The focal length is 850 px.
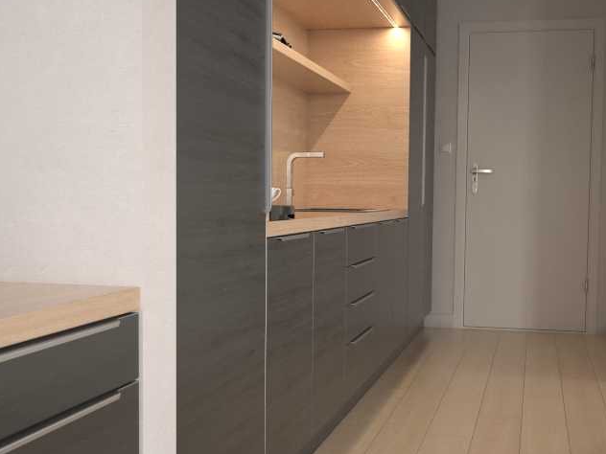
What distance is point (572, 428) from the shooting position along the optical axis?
3.36 m

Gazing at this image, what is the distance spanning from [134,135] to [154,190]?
113mm

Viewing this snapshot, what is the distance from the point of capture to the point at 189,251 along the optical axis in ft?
5.89

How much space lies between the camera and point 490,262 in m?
5.89

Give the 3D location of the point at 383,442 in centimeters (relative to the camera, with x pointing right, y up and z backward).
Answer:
(30, -81, -317)

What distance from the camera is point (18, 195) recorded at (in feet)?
5.38

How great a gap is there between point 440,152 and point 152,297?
456 cm

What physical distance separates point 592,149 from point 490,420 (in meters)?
2.84

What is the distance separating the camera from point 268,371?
234cm

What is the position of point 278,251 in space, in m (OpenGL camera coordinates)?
(-0.07, -0.07, -2.41)

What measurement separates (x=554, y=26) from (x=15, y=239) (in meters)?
4.86

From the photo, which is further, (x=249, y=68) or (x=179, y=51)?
(x=249, y=68)

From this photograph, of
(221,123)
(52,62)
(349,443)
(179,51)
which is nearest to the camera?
(52,62)

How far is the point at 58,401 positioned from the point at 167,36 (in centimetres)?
74

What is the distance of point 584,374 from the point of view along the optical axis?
4.41 m

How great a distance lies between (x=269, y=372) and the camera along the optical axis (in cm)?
235

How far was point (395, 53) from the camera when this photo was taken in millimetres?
4799

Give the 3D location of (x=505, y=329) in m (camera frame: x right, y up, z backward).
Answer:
(1.42, -0.72, -5.88)

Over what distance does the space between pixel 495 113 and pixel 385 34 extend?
1386 millimetres

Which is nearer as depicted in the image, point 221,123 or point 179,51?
point 179,51

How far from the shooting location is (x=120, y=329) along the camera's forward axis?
4.95 ft

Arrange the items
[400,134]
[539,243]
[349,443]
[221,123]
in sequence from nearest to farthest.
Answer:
[221,123] → [349,443] → [400,134] → [539,243]
